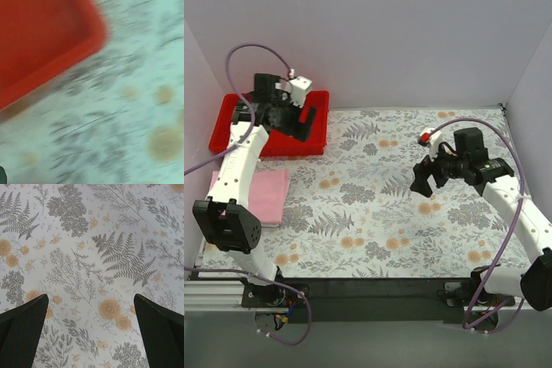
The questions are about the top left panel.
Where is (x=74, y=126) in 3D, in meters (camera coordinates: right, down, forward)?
(-0.019, 0.039, 0.399)

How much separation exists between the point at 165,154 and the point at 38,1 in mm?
220

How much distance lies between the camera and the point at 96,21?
12.62 inches

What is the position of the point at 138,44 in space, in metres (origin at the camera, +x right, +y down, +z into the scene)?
(0.051, -0.051, 0.393)

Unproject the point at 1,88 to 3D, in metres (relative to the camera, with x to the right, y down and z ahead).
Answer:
(-0.102, -0.003, 0.403)

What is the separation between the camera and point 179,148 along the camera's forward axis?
38.5cm

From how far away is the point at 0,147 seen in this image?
40.9cm

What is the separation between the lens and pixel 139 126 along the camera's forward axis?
0.390m

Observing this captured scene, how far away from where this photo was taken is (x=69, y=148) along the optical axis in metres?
0.399

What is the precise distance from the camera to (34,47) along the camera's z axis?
1.311 ft

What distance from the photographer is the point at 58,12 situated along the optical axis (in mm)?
398

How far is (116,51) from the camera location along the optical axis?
15.57 inches

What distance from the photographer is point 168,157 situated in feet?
1.266
